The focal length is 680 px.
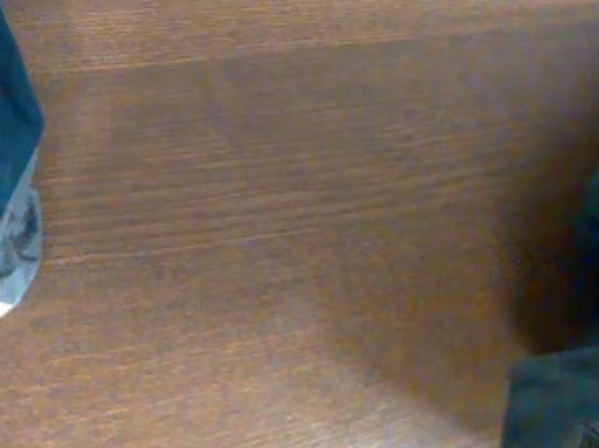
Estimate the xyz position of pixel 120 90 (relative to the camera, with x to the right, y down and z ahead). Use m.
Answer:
(-0.098, -0.072, 0.363)

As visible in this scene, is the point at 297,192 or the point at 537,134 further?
the point at 537,134

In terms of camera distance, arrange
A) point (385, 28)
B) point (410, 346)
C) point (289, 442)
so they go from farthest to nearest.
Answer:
point (385, 28)
point (410, 346)
point (289, 442)

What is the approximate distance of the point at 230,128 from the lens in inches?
14.84

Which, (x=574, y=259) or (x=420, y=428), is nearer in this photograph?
(x=420, y=428)

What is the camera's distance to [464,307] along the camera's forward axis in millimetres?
398

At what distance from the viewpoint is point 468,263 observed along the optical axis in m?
0.40

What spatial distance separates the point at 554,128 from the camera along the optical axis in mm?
436

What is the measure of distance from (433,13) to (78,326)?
0.921ft

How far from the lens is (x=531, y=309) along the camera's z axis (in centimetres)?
40.9

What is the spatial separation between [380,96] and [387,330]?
0.449 feet

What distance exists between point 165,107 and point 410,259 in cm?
16.2

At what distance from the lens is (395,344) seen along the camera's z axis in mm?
382

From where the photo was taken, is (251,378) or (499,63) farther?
(499,63)

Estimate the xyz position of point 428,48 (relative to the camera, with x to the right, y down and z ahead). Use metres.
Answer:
(0.079, -0.107, 0.420)

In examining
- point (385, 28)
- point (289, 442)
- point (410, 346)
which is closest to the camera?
point (289, 442)

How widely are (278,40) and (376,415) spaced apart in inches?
8.62

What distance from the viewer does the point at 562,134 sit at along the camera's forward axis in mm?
436

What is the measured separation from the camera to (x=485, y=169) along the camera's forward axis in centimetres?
41.7

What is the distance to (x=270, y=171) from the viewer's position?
379 millimetres

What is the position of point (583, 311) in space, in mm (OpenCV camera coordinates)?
(171, 53, 419)

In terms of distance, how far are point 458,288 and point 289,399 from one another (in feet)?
0.39

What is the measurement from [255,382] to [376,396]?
6.8 cm
